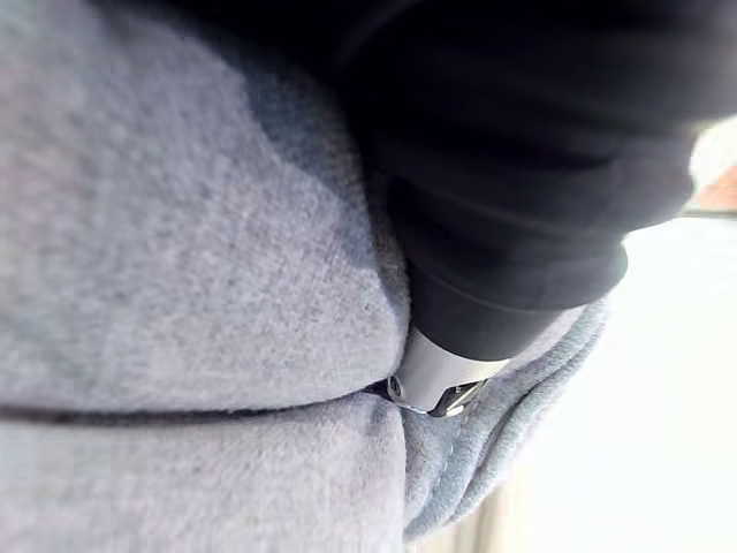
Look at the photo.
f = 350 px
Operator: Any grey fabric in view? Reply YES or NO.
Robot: YES
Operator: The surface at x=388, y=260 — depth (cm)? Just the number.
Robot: 6.4
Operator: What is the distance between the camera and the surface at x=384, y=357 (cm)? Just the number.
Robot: 7.1
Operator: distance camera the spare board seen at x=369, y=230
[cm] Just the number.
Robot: not in the image
